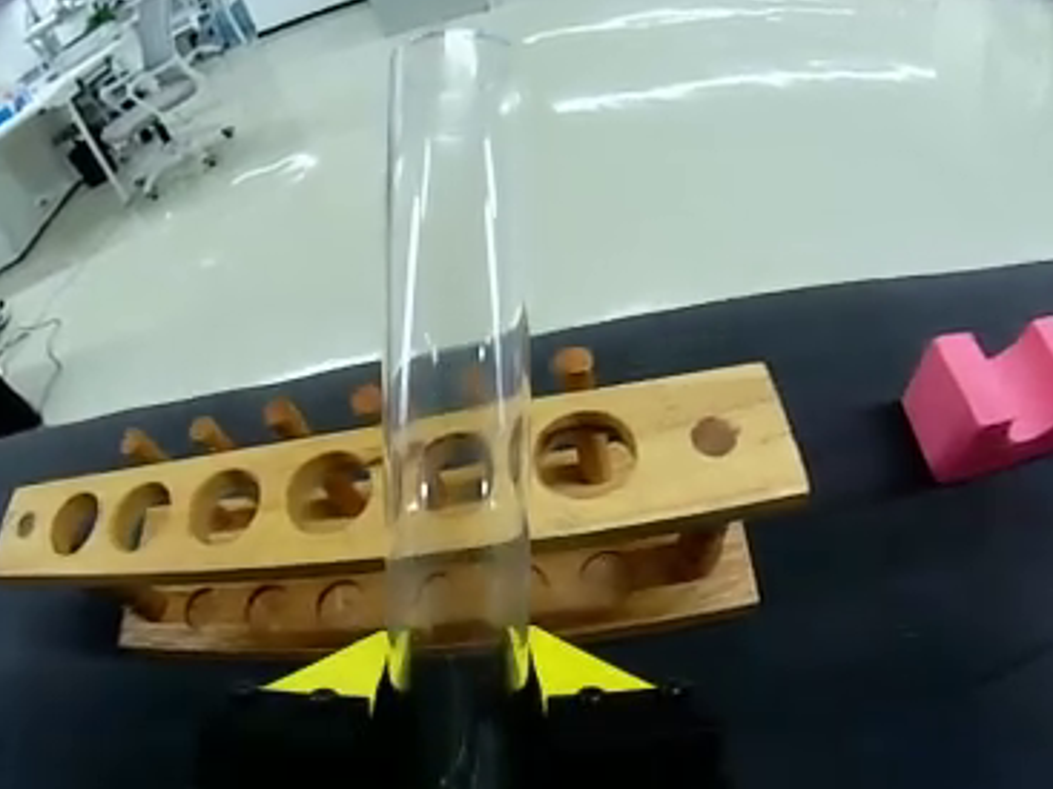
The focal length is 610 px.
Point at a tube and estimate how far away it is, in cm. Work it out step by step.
Position in the image: (460, 391)
Endpoints: (388, 542), (529, 542)
Apparent size = 529 - 388 = 141 px
True size ≈ 2.6 cm
Distance from the camera = focal length * true size / apparent size = 610 * 2.6 / 141 = 11.2 cm
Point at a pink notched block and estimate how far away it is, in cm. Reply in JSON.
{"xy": [982, 408], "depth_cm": 15.2}
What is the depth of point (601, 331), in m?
0.258
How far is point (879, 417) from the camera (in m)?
0.200
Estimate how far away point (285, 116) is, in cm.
263.5
